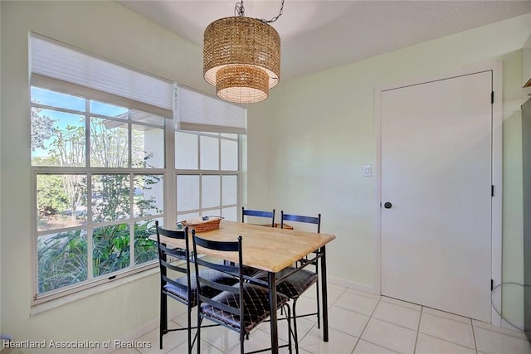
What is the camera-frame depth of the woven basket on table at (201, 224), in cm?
188.9
